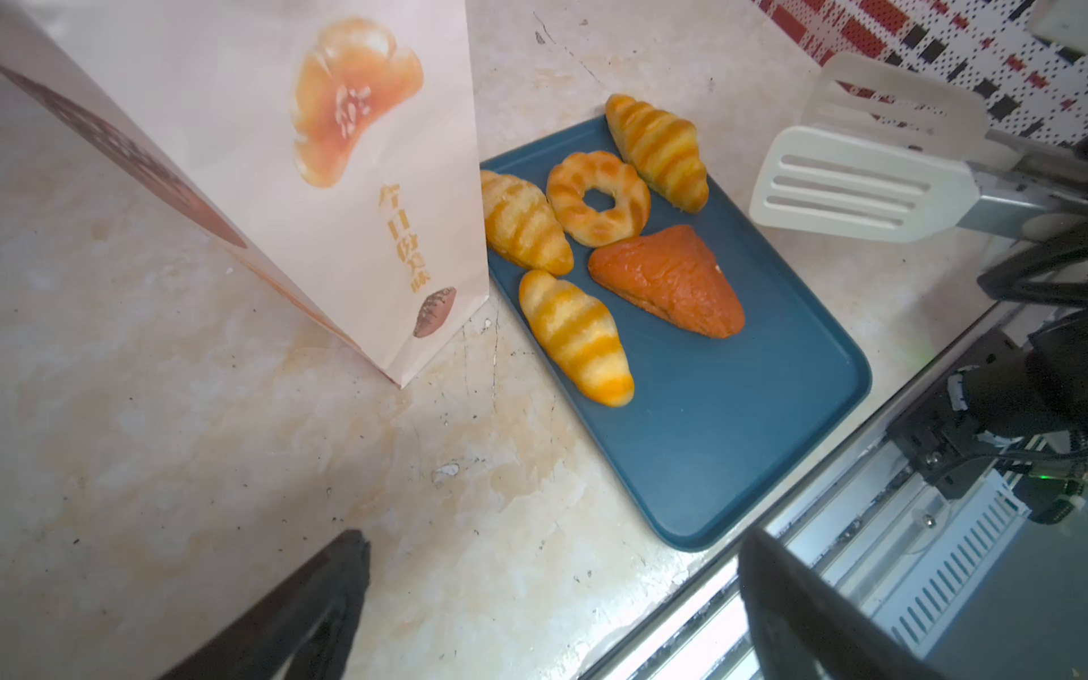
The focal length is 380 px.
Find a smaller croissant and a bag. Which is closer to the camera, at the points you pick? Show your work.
Smaller croissant: pixel (655, 135), depth: about 38.6 cm
Bag: pixel (289, 117), depth: about 11.9 cm
Comparison: 11.9 < 38.6
Closer to the camera: bag
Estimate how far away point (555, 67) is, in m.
0.480
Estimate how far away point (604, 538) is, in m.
0.288
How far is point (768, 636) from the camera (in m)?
0.080
